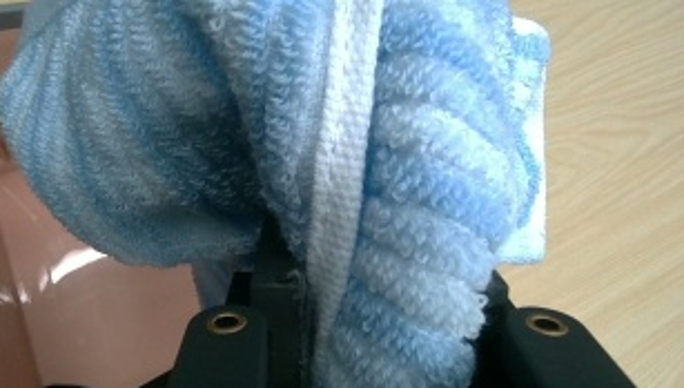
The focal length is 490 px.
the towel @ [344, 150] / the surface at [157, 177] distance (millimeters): 40
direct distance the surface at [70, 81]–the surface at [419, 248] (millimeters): 73
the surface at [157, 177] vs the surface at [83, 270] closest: surface at [157, 177]
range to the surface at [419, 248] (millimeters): 72
